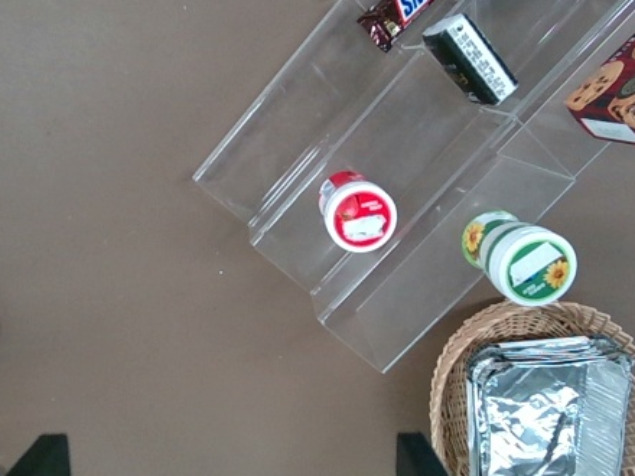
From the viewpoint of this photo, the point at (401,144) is 0.608 metres away.
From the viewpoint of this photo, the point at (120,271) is 0.610 metres away.
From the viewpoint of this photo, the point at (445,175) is 0.618 metres away.
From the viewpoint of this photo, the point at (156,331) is 0.634 metres away.
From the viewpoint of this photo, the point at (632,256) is 0.667 metres away.
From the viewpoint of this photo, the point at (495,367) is 0.617 metres away.
